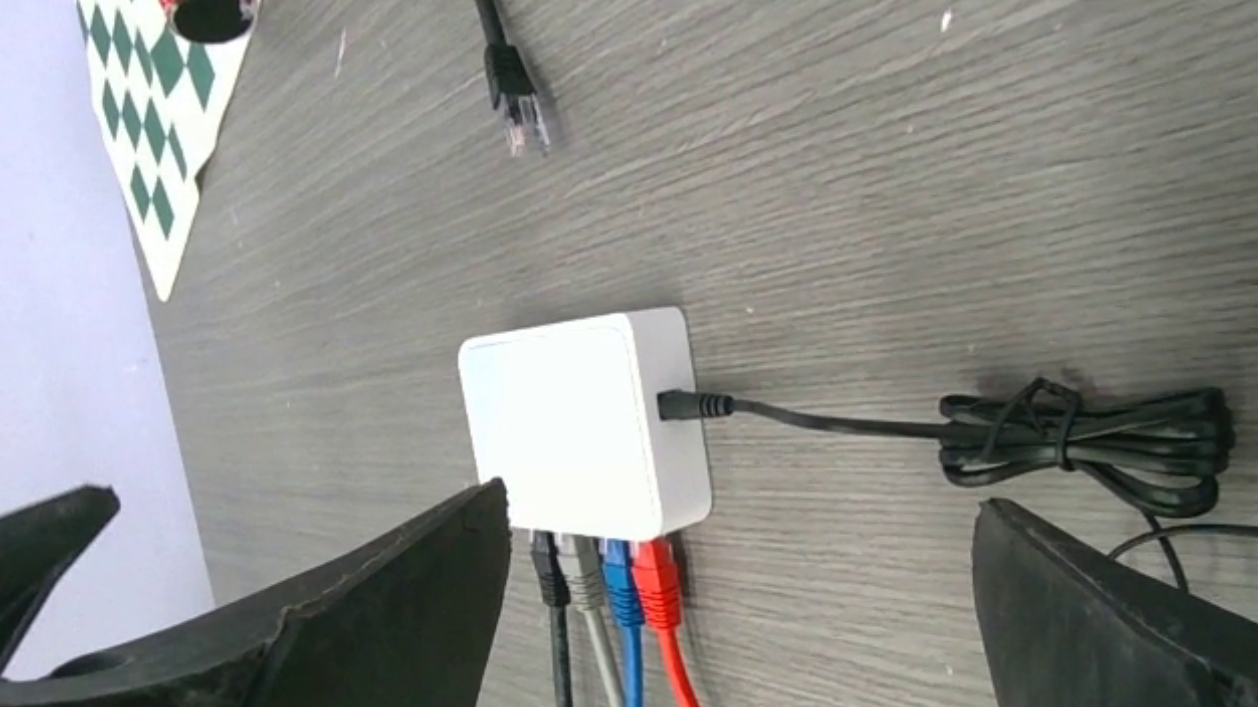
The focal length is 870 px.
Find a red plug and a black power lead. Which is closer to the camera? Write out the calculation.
Red plug: at (652, 555), depth ≈ 27.8 cm
Black power lead: at (551, 579), depth ≈ 32.2 cm
Comparison: 27.8 < 32.2
Closer to the camera: red plug
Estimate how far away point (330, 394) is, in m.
0.470
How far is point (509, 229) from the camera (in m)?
0.323
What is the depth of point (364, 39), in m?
0.371
